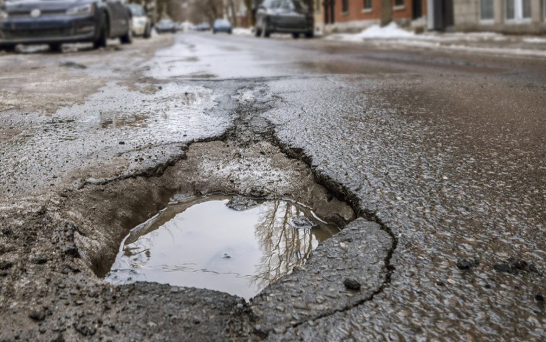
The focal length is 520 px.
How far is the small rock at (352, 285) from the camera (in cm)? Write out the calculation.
Edges: (343, 282), (361, 286)
Real span ≈ 6.1 cm
Span in the image = sqrt((361 - 343)^2 + (286 - 282)^2) = 18 px
Distance from the camera = focal length * real span / span in the image = 520 * 6.1 / 18 = 176.2 cm
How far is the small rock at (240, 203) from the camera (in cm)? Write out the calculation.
Edges: (228, 200), (255, 207)
Real span ≈ 14.9 cm
Span in the image = sqrt((255 - 228)^2 + (207 - 200)^2) = 28 px
Distance from the camera = focal length * real span / span in the image = 520 * 14.9 / 28 = 276.7 cm
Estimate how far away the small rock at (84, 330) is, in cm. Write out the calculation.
Edges: (73, 325), (95, 333)
Real span ≈ 6.9 cm
Span in the image = sqrt((95 - 73)^2 + (333 - 325)^2) = 23 px
Distance from the camera = focal length * real span / span in the image = 520 * 6.9 / 23 = 156.0 cm
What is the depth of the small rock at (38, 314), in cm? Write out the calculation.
Edges: (28, 314), (46, 314)
Real span ≈ 5.4 cm
Span in the image = 46 - 28 = 18 px
Distance from the camera = focal length * real span / span in the image = 520 * 5.4 / 18 = 156.0 cm
